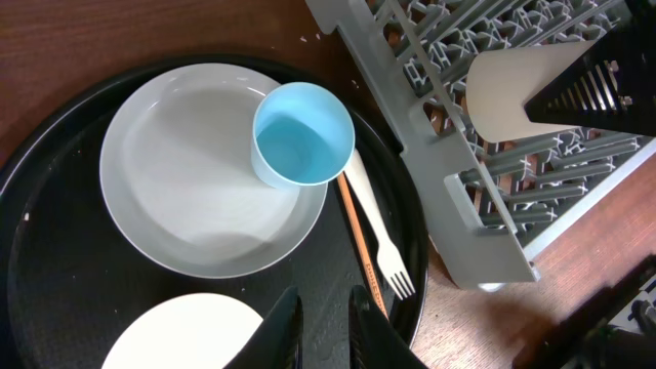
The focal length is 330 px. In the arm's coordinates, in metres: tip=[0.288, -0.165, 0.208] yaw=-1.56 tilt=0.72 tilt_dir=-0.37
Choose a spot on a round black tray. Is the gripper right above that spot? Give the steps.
Round black tray: at (62, 287)
Going straight down, the gripper lands at: (254, 268)
Offset right in the image ≈ -0.142 m
Offset up in the image ≈ -0.014 m
Image right, in the arm's axes = (cos(yaw), sin(yaw)) = (cos(-1.56), sin(-1.56)) = (0.011, -1.000)
Image up, in the arm's axes = (-sin(yaw), cos(yaw)) = (1.000, 0.011)
Move = offset right × image right + offset up × image up = -0.142 × (0.011, -1.000) + (-0.014) × (1.000, 0.011) = (-0.016, 0.142) m
Target = tip + move = (0.288, -0.165) + (-0.016, 0.142) = (0.272, -0.023) m
Distance to move = √((-0.016)² + 0.142²) = 0.143 m
Lined up (within 0.02 m)? 0.143 ≥ 0.02, so no
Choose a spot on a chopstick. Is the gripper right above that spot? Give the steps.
Chopstick: at (360, 241)
Going straight down, the gripper lands at: (254, 268)
Offset right in the image ≈ 0.102 m
Offset up in the image ≈ 0.026 m
Image right, in the arm's axes = (cos(yaw), sin(yaw)) = (cos(-1.56), sin(-1.56)) = (0.011, -1.000)
Image up, in the arm's axes = (-sin(yaw), cos(yaw)) = (1.000, 0.011)
Move = offset right × image right + offset up × image up = 0.102 × (0.011, -1.000) + 0.026 × (1.000, 0.011) = (0.027, -0.102) m
Target = tip + move = (0.288, -0.165) + (0.027, -0.102) = (0.315, -0.267) m
Distance to move = √(0.027² + (-0.102)²) = 0.106 m
Lined up (within 0.02 m)? 0.106 ≥ 0.02, so no
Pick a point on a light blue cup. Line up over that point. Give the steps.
Light blue cup: at (301, 133)
Going straight down, the gripper lands at: (254, 268)
Offset right in the image ≈ 0.036 m
Offset up in the image ≈ 0.124 m
Image right, in the arm's axes = (cos(yaw), sin(yaw)) = (cos(-1.56), sin(-1.56)) = (0.011, -1.000)
Image up, in the arm's axes = (-sin(yaw), cos(yaw)) = (1.000, 0.011)
Move = offset right × image right + offset up × image up = 0.036 × (0.011, -1.000) + 0.124 × (1.000, 0.011) = (0.124, -0.035) m
Target = tip + move = (0.288, -0.165) + (0.124, -0.035) = (0.412, -0.200) m
Distance to move = √(0.124² + (-0.035)²) = 0.129 m
Lined up before the move (within 0.02 m)? 0.129 ≥ 0.02, so no
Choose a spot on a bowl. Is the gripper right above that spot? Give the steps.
Bowl: at (185, 338)
Going straight down, the gripper lands at: (254, 268)
Offset right in the image ≈ -0.051 m
Offset up in the image ≈ -0.051 m
Image right, in the arm's axes = (cos(yaw), sin(yaw)) = (cos(-1.56), sin(-1.56)) = (0.011, -1.000)
Image up, in the arm's axes = (-sin(yaw), cos(yaw)) = (1.000, 0.011)
Move = offset right × image right + offset up × image up = -0.051 × (0.011, -1.000) + (-0.051) × (1.000, 0.011) = (-0.052, 0.050) m
Target = tip + move = (0.288, -0.165) + (-0.052, 0.050) = (0.236, -0.115) m
Distance to move = √((-0.052)² + 0.050²) = 0.072 m
Lined up (within 0.02 m)? 0.072 ≥ 0.02, so no
